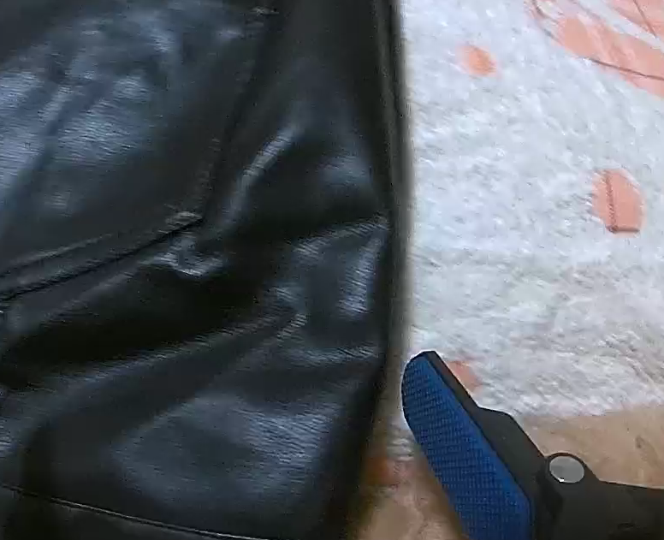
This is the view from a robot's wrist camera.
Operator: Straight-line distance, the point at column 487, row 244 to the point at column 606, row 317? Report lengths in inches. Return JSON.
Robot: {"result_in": 1.8}
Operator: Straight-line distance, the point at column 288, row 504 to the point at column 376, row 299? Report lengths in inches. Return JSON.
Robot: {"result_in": 2.0}
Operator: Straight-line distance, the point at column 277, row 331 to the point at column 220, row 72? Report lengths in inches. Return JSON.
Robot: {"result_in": 3.5}
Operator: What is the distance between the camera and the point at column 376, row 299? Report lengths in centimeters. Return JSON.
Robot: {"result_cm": 12.7}
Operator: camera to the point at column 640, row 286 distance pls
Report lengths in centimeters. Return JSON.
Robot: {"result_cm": 14.8}
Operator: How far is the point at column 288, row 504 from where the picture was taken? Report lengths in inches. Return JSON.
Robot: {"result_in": 4.3}
